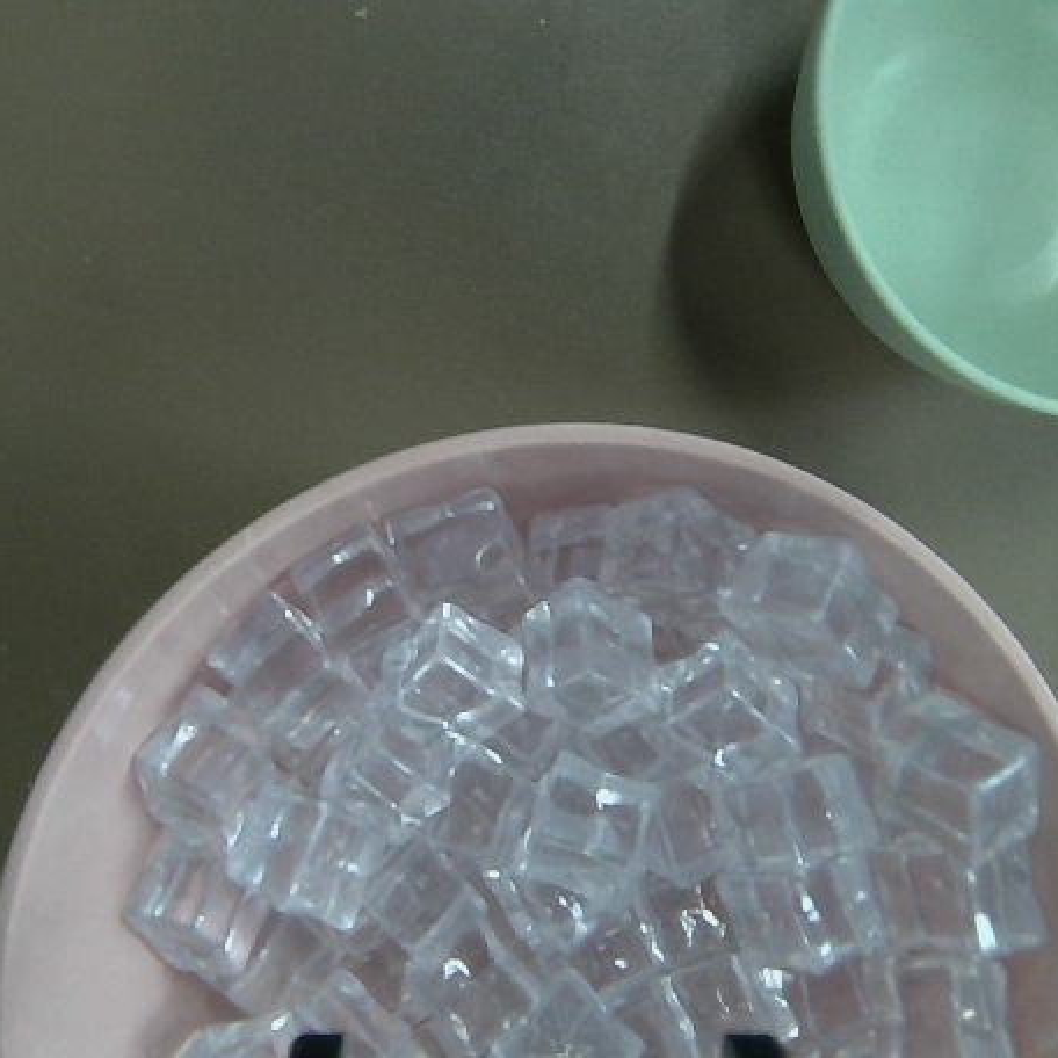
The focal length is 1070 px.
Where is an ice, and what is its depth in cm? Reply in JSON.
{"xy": [806, 604], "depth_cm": 20.1}
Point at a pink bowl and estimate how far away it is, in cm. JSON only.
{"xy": [75, 989], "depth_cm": 21.5}
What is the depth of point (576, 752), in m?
0.227
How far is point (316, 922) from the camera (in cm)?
23.3
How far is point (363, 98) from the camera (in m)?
0.276
